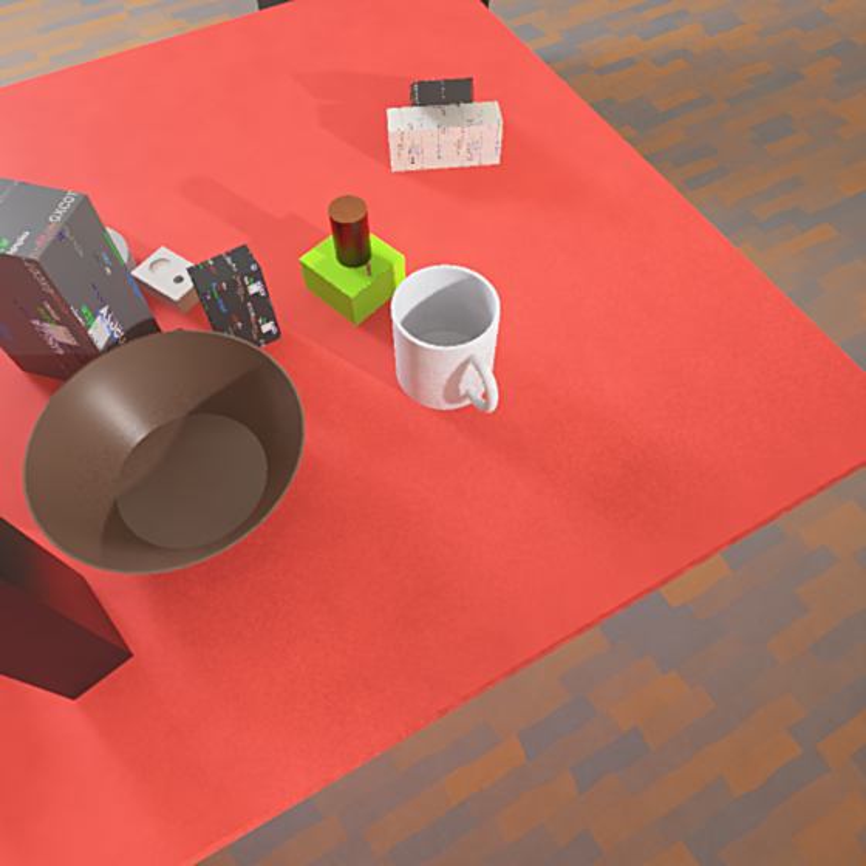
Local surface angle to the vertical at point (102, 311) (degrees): 0°
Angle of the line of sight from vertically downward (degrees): 30°
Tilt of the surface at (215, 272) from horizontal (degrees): 0°
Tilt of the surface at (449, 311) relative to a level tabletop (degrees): 90°
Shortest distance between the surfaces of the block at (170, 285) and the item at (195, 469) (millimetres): 90 mm
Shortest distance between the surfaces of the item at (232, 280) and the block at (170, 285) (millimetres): 48 mm
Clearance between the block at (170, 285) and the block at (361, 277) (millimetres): 93 mm
